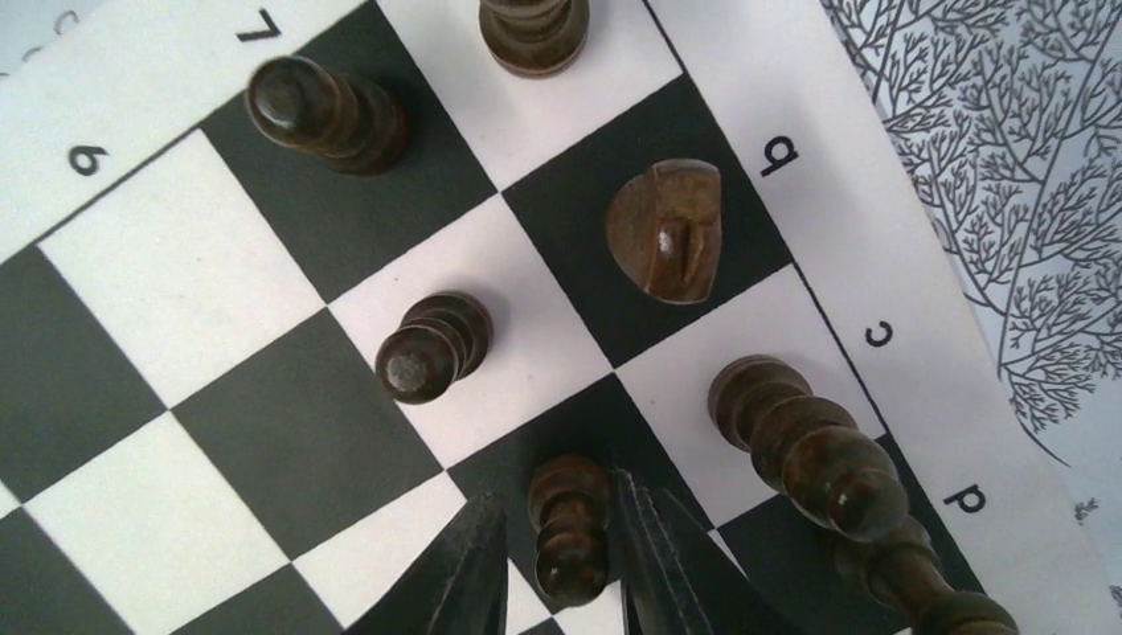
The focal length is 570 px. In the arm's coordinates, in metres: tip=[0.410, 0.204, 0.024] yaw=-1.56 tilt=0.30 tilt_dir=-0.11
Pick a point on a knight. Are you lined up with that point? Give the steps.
Knight: at (666, 229)
Going straight down, the gripper lands at: (575, 524)
Offset right in the image ≈ 0.010 m
Offset up in the image ≈ 0.048 m
Image right, in the arm's axes = (cos(yaw), sin(yaw)) = (cos(-1.56), sin(-1.56)) = (0.011, -1.000)
Image up, in the arm's axes = (-sin(yaw), cos(yaw)) = (1.000, 0.011)
Move = offset right · image right + offset up · image up = 0.010 · (0.011, -1.000) + 0.048 · (1.000, 0.011) = (0.048, -0.009) m
New position = tip + move = (0.410, 0.204) + (0.048, -0.009) = (0.458, 0.195) m
Length of the move = √(0.048² + (-0.009)²) = 0.049 m
Lined up (within 0.02 m)? 0.049 ≥ 0.02, so no
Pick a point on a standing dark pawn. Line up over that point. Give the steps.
Standing dark pawn: at (572, 528)
Going straight down, the gripper lands at: (575, 524)
Offset right in the image ≈ -0.001 m
Offset up in the image ≈ 0.004 m
Image right, in the arm's axes = (cos(yaw), sin(yaw)) = (cos(-1.56), sin(-1.56)) = (0.011, -1.000)
Image up, in the arm's axes = (-sin(yaw), cos(yaw)) = (1.000, 0.011)
Move = offset right · image right + offset up · image up = -0.001 · (0.011, -1.000) + 0.004 · (1.000, 0.011) = (0.004, 0.001) m
New position = tip + move = (0.410, 0.204) + (0.004, 0.001) = (0.414, 0.205) m
Length of the move = √(0.004² + 0.001²) = 0.004 m
Lined up already (within 0.02 m)? 0.004 < 0.02, so yes
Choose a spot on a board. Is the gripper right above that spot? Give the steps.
Board: at (172, 265)
Going straight down, the gripper lands at: (575, 524)
Offset right in the image ≈ -0.071 m
Offset up in the image ≈ 0.044 m
Image right, in the arm's axes = (cos(yaw), sin(yaw)) = (cos(-1.56), sin(-1.56)) = (0.011, -1.000)
Image up, in the arm's axes = (-sin(yaw), cos(yaw)) = (1.000, 0.011)
Move = offset right · image right + offset up · image up = -0.071 · (0.011, -1.000) + 0.044 · (1.000, 0.011) = (0.043, 0.071) m
New position = tip + move = (0.410, 0.204) + (0.043, 0.071) = (0.453, 0.275) m
Length of the move = √(0.043² + 0.071²) = 0.083 m
Lined up (within 0.02 m)? 0.083 ≥ 0.02, so no
